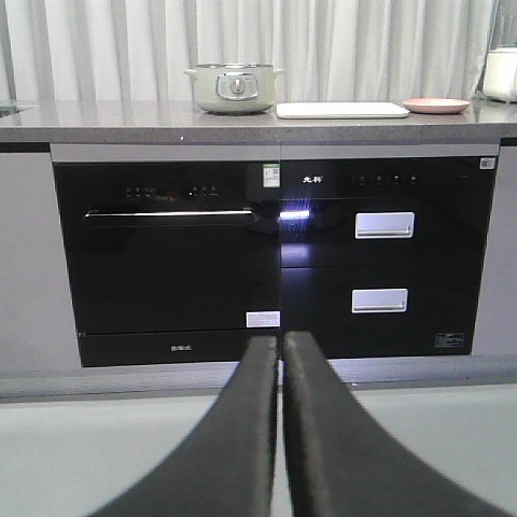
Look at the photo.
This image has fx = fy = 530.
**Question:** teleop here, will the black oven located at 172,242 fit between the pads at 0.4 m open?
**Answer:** no

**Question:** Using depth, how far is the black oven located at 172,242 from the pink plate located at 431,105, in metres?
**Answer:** approx 0.9 m

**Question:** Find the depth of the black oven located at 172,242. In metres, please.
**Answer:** 1.5 m.

